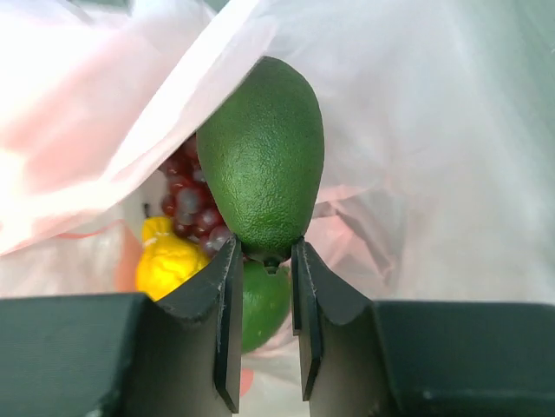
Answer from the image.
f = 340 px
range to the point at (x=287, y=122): 140 mm
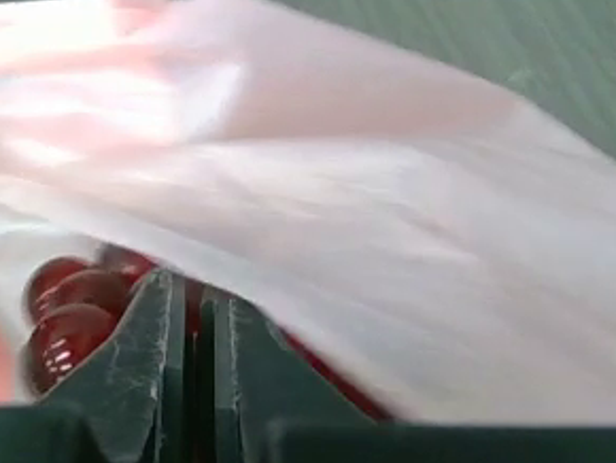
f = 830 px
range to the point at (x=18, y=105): 225 mm
